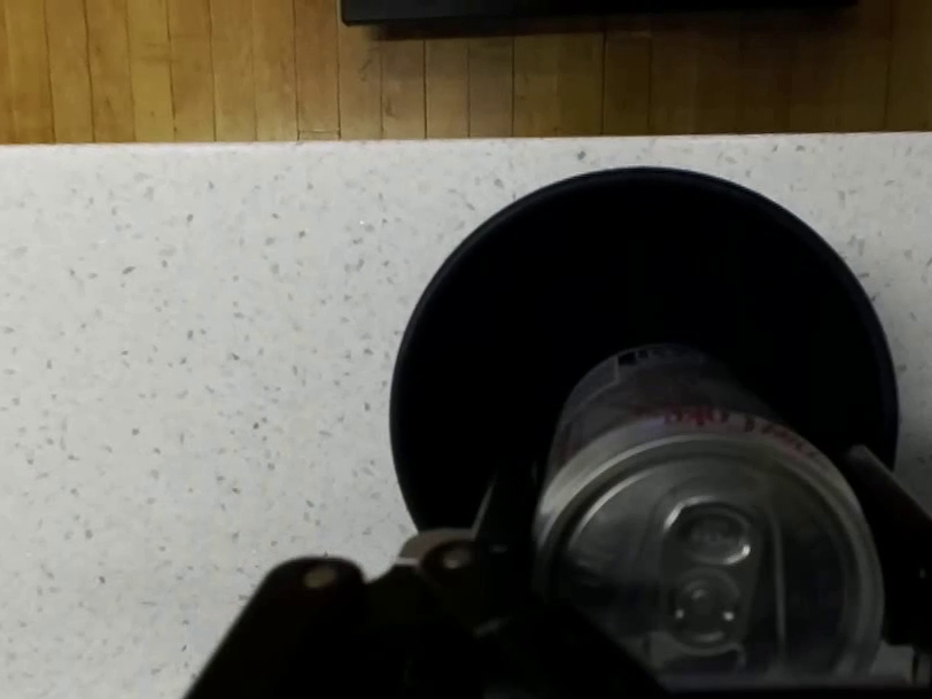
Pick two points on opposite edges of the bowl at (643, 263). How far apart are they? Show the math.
Physical span ≈ 11.9 cm
Edge pixels: (394, 368), (869, 300)
Span in pixels = √((869 − 394)² + (368 − 300)²) = 480 px
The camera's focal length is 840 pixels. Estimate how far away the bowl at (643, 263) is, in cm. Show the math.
Depth = focal length × physical span / span in pixels = 840 × 11.9 / 480 = 20.8 cm
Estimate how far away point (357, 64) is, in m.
1.117
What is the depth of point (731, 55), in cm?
105.5
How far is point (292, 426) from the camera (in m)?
0.277
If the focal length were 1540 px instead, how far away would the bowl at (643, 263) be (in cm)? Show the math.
Depth = focal length × physical span / span in pixels = 1540 × 11.9 / 480 = 38.2 cm
